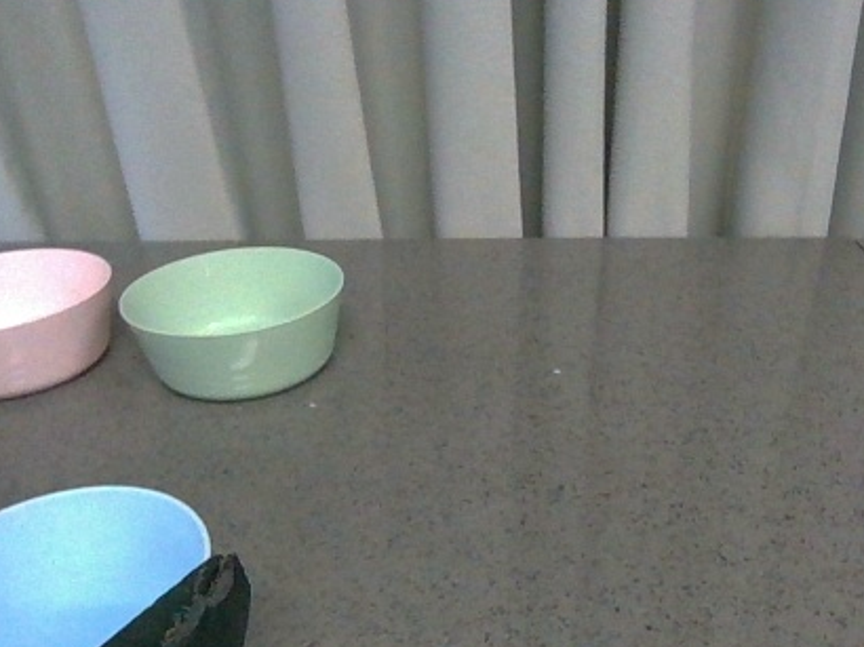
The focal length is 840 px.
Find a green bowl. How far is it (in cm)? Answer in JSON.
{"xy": [247, 340], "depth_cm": 41.2}
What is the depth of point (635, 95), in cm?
59.5
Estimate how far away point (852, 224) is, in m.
0.66
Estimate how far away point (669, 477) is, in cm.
38.0
